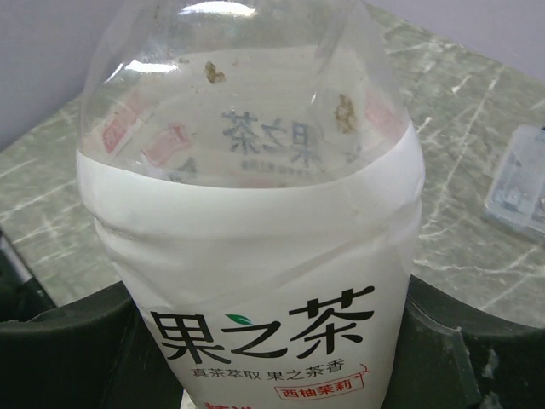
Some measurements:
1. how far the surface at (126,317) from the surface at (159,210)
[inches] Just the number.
1.3
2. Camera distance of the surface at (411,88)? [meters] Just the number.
0.567
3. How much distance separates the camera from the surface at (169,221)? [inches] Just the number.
2.5
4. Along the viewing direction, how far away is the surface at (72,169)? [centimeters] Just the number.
59.7
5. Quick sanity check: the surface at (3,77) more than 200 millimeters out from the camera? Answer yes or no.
yes
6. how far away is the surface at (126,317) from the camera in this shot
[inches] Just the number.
3.2
